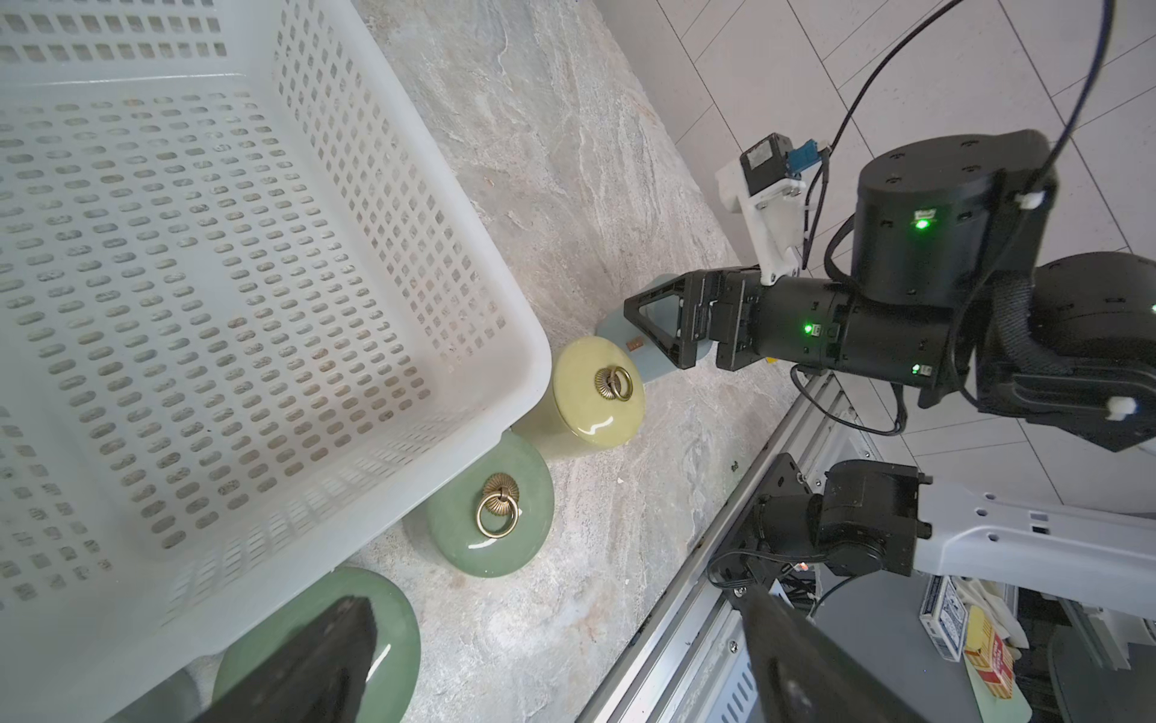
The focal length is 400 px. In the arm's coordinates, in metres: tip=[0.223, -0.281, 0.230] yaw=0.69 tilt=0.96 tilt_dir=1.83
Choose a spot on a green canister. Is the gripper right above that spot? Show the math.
Green canister: pixel (395, 639)
Spot straight below the gripper: (398, 565)
Error right in the image ≈ -0.013 m
Error up in the image ≈ -0.025 m
Image right, in the arm's axes = (cos(yaw), sin(yaw)) = (cos(0.69), sin(0.69)) = (0.771, 0.637)
Image up, in the arm's axes = (-sin(yaw), cos(yaw)) = (-0.637, 0.771)
Move = error right × image right + error up × image up = -0.013 × (0.771, 0.637) + (-0.025) × (-0.637, 0.771) = (0.006, -0.028) m
Goal = tip + move = (0.223, -0.281) + (0.006, -0.028) = (0.229, -0.309) m
Length of the move = √(0.006² + (-0.028)²) = 0.029 m
Lined up (within 0.02 m)? 0.029 ≥ 0.02, so no
